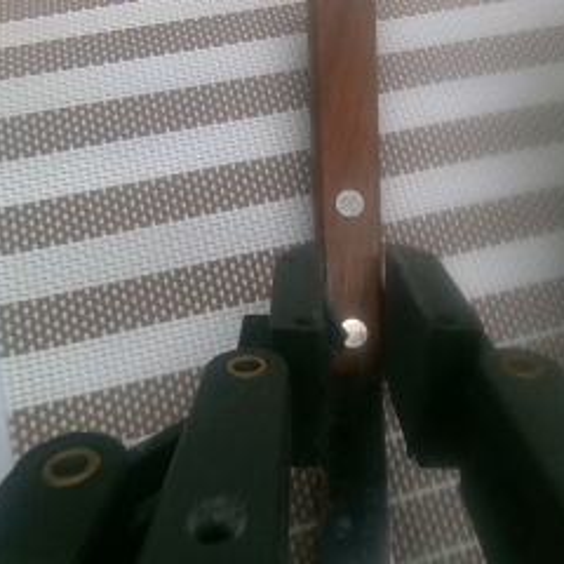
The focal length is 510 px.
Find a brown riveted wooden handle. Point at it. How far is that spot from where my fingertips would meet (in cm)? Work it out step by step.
Where the fingertips would meet: pixel (346, 291), depth ≈ 11.2 cm
Brown riveted wooden handle: pixel (351, 259), depth ≈ 10.0 cm
Forward = object depth - fingertip depth = 10.0 - 11.2 = -1.2 cm
Right of the fingertips ≈ 0.0 cm
Down from the fingertips ≈ -0.6 cm
Distance = sqrt(forward^2 + right^2 + down^2) = sqrt((-1.2)^2 + 0.0^2 + (-0.6)^2) = 1.3 cm
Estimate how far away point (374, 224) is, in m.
0.10
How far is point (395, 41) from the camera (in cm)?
13.6
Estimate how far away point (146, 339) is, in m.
0.11
